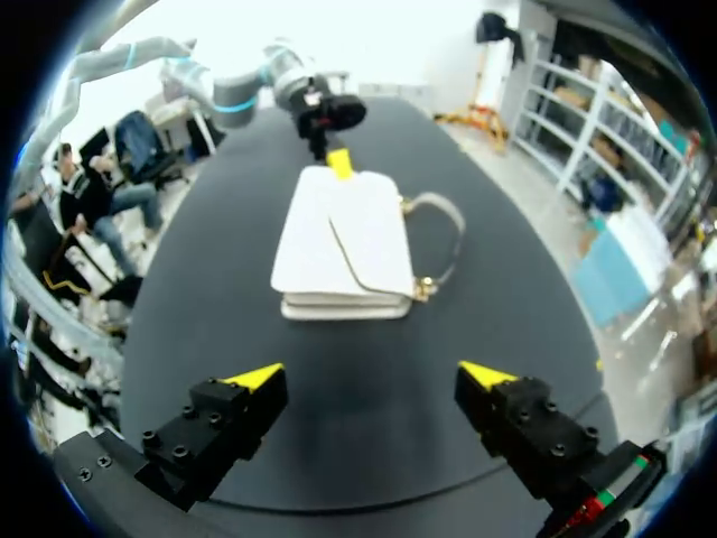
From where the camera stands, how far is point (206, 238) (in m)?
0.314

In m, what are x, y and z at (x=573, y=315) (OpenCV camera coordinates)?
(0.312, 0.056, 0.266)

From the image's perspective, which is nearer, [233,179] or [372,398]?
[372,398]

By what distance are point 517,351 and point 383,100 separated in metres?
1.040

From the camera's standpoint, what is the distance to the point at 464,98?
2.270 m

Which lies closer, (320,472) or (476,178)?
(320,472)

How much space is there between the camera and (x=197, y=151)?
204.0 centimetres

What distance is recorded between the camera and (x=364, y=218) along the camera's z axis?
263mm

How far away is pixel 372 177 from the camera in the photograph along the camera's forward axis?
31.5cm

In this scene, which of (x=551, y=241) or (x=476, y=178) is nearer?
(x=476, y=178)

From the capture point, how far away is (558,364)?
0.737ft

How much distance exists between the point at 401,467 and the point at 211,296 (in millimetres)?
292

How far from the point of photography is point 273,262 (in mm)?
292

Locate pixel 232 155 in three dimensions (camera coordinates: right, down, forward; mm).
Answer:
(-360, -324, 486)

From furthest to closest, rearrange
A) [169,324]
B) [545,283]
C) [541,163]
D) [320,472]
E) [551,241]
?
[541,163], [551,241], [545,283], [169,324], [320,472]

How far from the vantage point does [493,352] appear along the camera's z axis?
237mm

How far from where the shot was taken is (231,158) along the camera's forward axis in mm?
474

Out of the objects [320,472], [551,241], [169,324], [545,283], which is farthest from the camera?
[551,241]

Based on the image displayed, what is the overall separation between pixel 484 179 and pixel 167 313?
0.630m

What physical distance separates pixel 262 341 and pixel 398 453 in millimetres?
178

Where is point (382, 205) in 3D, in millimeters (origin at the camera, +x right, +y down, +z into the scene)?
(15, -90, 283)

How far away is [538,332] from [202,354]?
41.5 centimetres
